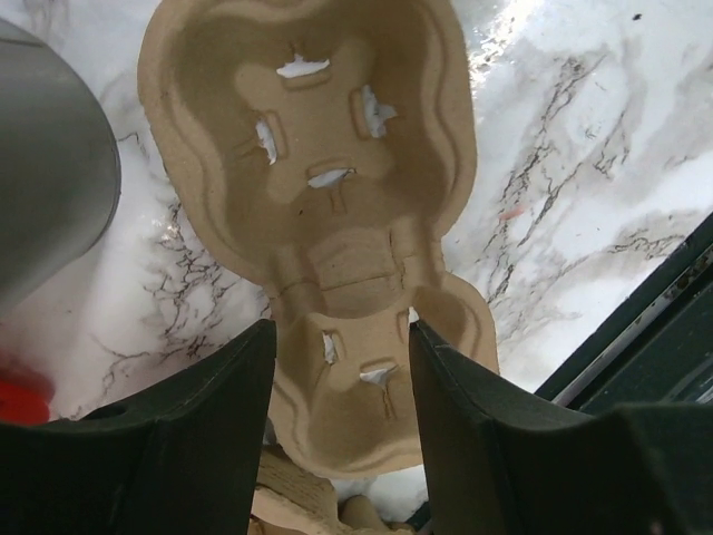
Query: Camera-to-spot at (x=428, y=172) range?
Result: 0.167 metres
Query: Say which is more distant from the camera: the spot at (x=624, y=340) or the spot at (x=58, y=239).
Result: the spot at (x=624, y=340)
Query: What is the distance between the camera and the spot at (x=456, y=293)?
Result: 0.177 metres
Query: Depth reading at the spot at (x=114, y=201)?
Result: 0.187 metres
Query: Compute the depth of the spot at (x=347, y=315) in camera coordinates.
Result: 0.177 metres
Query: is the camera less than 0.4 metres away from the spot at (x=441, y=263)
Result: yep
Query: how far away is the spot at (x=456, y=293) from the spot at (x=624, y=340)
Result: 0.152 metres
